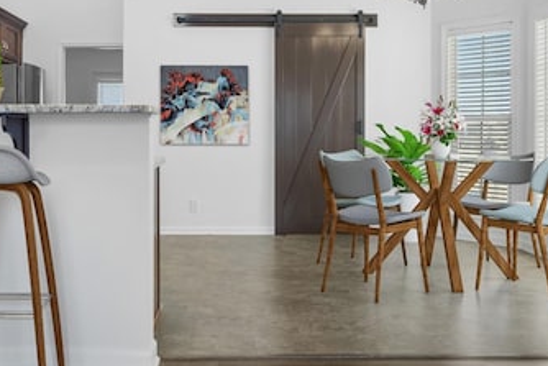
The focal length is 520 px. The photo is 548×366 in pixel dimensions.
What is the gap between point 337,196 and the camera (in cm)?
347

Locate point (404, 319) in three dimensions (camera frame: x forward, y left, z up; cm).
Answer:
(301, -69, -72)

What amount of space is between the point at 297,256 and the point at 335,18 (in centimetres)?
234

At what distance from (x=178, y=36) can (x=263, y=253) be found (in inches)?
88.6

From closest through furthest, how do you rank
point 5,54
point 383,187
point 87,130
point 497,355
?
point 87,130, point 497,355, point 383,187, point 5,54

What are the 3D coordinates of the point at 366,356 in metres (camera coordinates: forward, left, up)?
(2.52, -0.41, -0.77)

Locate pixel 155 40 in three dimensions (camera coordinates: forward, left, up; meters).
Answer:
(4.96, 1.19, 1.42)

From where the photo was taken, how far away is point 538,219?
333 cm

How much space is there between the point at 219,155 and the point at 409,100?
196 cm

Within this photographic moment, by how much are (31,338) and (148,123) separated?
1.03 metres

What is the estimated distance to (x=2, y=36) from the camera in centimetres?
491

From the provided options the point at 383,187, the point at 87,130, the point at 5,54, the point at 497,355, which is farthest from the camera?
the point at 5,54

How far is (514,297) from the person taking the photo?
135 inches

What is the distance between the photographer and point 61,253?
7.21 feet

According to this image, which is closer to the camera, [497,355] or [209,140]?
[497,355]

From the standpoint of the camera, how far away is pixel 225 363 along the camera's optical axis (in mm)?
2423

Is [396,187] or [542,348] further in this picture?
[396,187]

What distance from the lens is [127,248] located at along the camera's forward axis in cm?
222

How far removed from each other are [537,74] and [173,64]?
3260 mm

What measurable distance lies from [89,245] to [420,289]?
2.22 m

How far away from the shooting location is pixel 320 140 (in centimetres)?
518

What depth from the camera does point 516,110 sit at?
4751 mm

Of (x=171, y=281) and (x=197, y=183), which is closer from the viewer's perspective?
(x=171, y=281)
